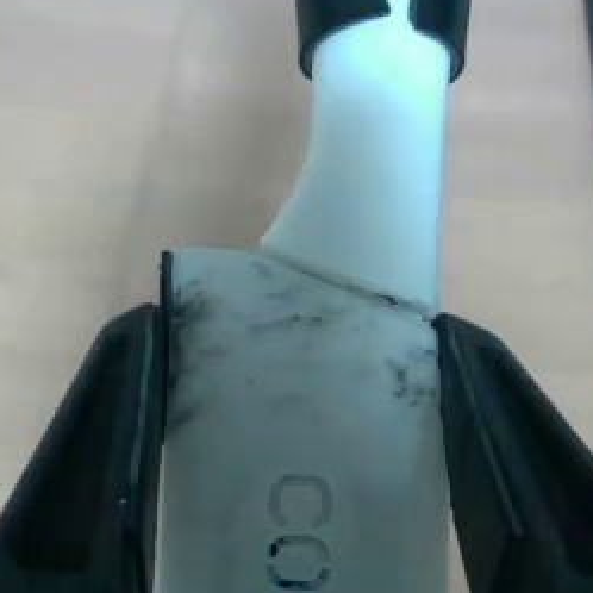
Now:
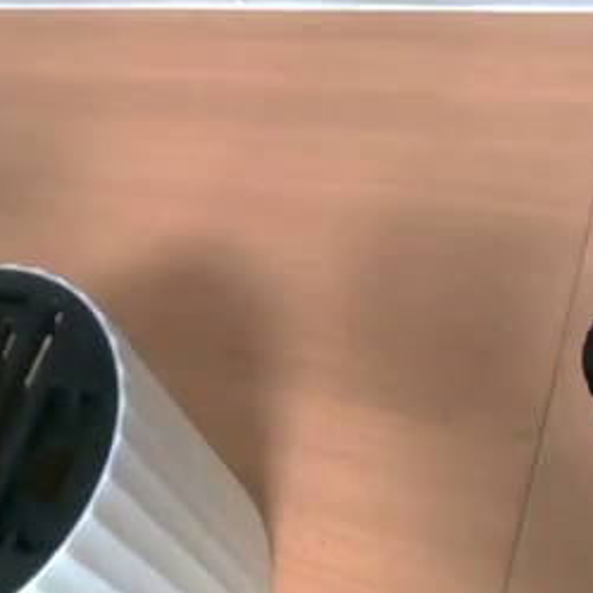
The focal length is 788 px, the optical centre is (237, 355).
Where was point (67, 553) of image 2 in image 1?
out of view
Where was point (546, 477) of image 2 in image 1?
hidden
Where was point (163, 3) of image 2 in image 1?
out of view
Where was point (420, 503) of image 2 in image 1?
out of view
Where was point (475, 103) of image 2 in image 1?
out of view
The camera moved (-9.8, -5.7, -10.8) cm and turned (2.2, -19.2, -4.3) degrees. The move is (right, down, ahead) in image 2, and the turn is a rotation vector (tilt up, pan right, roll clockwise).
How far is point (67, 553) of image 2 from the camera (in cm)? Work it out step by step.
Match in image 1: out of view, so can't triangulate
Depth: about 23.2 cm
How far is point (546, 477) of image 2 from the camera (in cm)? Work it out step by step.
Match in image 1: hidden, so can't triangulate
Depth: about 40.3 cm
